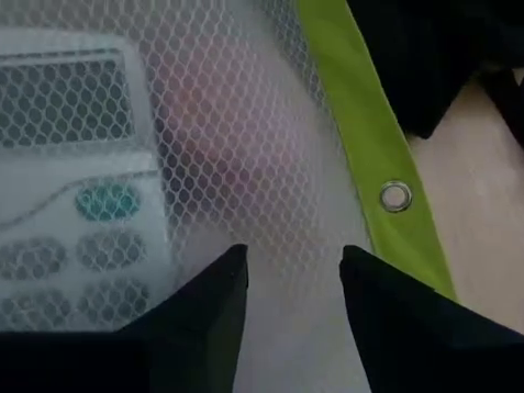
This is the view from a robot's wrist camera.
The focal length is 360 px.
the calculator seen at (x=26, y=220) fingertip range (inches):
3.4
